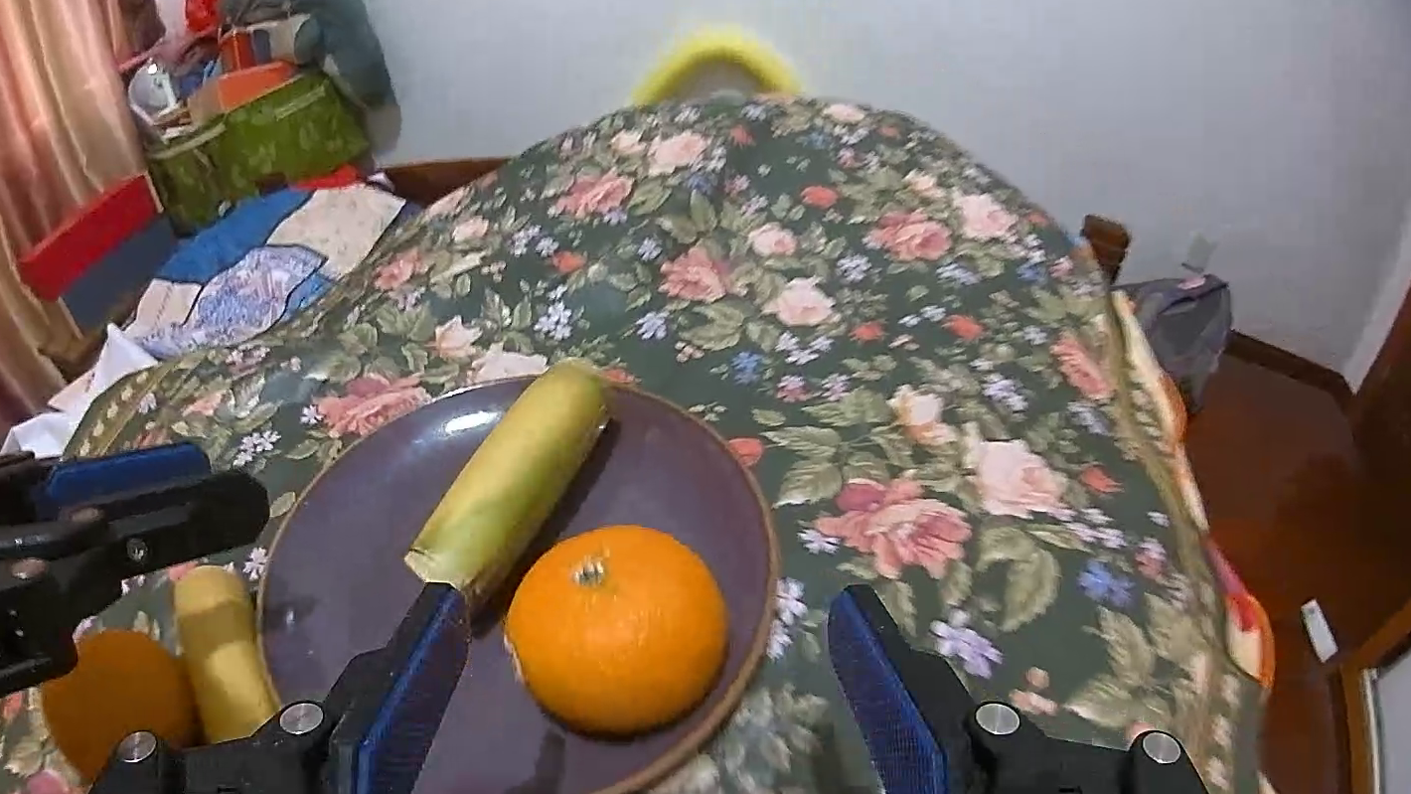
(1) What gripper opening do I need for the orange @ x=619, y=625? Report lengths in millimeters. Format: JSON
Solution: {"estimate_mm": 59}
(2) Need depth of the purple plate @ x=366, y=501 from the camera. Report lengths in millimeters. Format: JSON
Solution: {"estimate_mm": 244}
(3) Depth estimate for the floral tablecloth @ x=862, y=342, please. Report lengths in millimeters. Format: JSON
Solution: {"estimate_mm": 328}
